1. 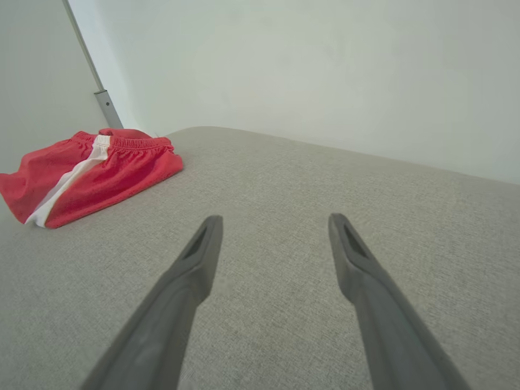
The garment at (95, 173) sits 0.357 metres from the camera.
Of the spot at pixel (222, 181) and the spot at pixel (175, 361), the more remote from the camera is the spot at pixel (222, 181).
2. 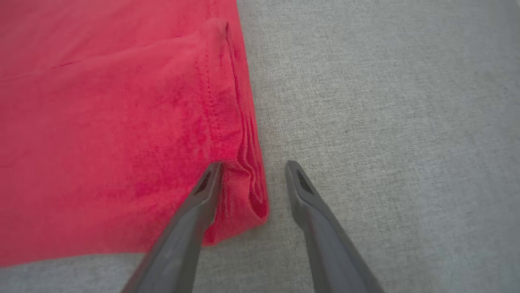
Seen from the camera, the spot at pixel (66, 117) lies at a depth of 0.106 metres.
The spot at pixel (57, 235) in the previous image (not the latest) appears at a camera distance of 0.339 metres.
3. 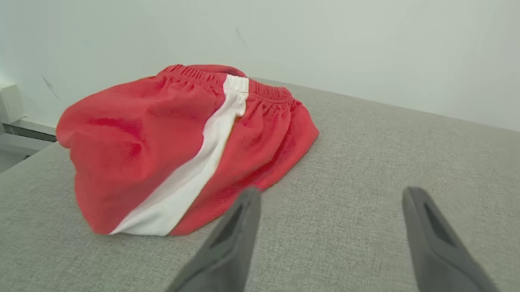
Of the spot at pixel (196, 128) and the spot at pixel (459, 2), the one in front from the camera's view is the spot at pixel (196, 128).
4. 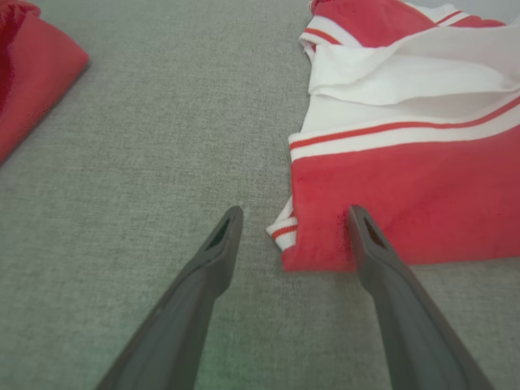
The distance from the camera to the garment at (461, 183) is 0.114 metres.
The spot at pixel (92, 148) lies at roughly 0.137 metres from the camera.
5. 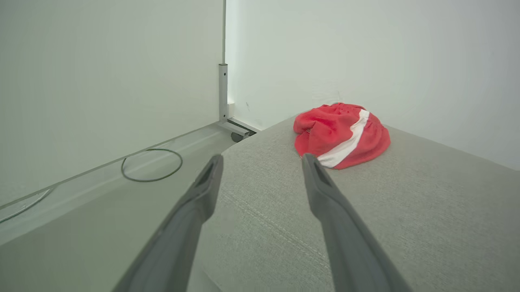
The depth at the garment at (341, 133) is 0.324 metres.
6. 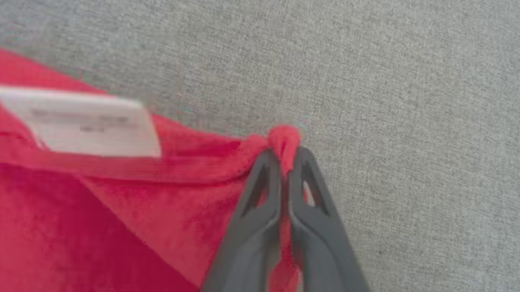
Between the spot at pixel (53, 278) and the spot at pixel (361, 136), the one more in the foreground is the spot at pixel (53, 278).
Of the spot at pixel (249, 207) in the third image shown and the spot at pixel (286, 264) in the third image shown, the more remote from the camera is the spot at pixel (286, 264) in the third image shown.
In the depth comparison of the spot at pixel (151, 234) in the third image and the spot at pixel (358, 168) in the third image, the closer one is the spot at pixel (151, 234) in the third image.
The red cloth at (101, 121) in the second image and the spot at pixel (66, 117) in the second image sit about 0.021 metres from each other.
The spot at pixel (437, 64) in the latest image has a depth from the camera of 0.174 metres.
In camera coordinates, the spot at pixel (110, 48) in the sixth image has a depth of 0.144 metres.
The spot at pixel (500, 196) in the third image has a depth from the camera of 0.288 metres.
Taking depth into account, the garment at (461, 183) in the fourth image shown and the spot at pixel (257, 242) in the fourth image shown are 0.101 metres apart.
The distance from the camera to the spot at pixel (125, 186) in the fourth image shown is 0.126 metres.
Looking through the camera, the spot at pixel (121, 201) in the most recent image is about 0.123 metres away.
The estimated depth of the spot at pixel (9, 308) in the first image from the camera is 0.267 metres.
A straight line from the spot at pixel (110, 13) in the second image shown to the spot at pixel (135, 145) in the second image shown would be 0.099 metres long.
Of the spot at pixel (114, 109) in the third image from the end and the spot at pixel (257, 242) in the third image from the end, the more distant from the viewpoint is the spot at pixel (114, 109) in the third image from the end.
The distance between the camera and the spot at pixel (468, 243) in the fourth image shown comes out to 0.104 metres.
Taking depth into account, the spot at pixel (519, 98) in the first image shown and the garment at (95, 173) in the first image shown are 0.604 metres apart.
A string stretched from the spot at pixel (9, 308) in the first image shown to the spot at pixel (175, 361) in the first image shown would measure 0.311 metres.
